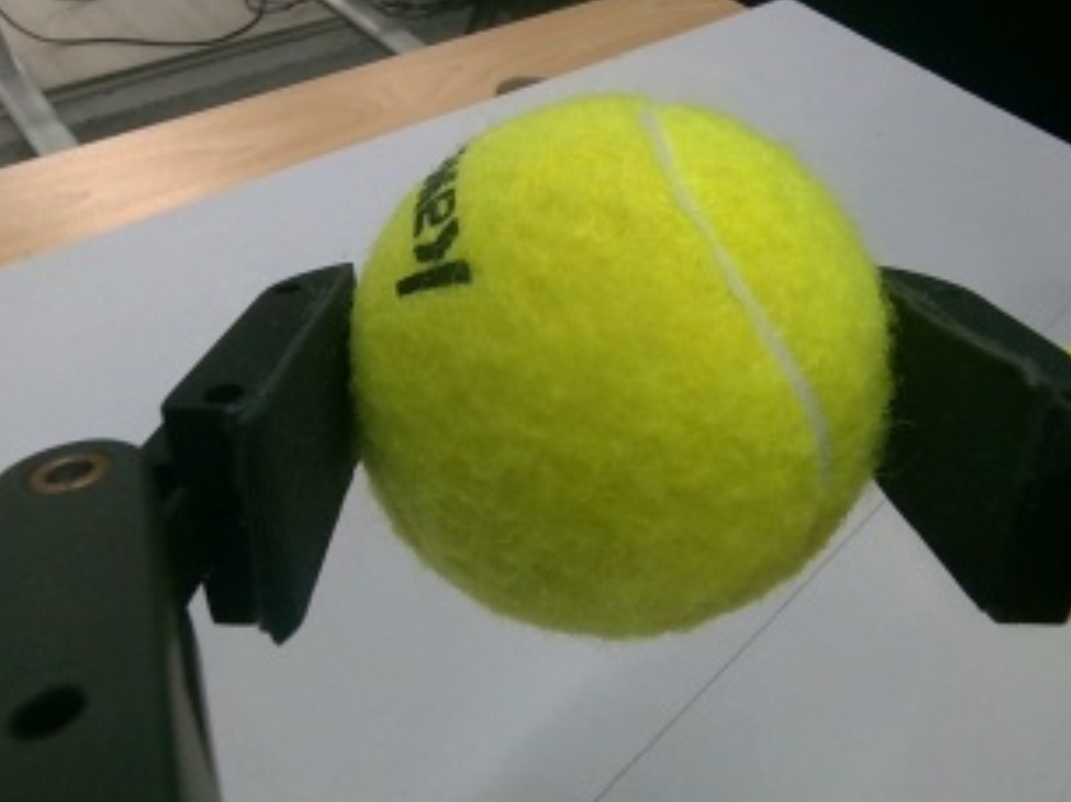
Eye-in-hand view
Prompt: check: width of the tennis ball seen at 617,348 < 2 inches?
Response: no

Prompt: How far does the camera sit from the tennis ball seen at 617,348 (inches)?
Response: roughly 3 inches

